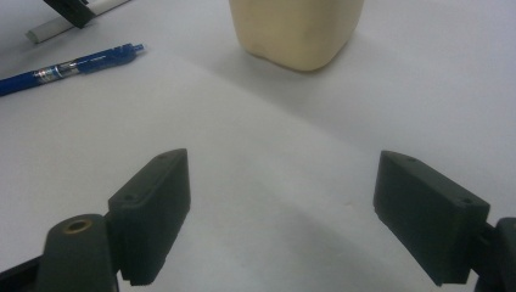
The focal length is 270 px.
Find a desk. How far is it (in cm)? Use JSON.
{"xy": [292, 151], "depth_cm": 17.0}
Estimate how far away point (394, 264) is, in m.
0.129
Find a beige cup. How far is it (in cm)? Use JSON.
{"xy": [295, 29], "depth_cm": 17.2}
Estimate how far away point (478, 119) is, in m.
0.171
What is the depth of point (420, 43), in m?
0.215
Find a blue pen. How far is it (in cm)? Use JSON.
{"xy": [68, 67], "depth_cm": 22.8}
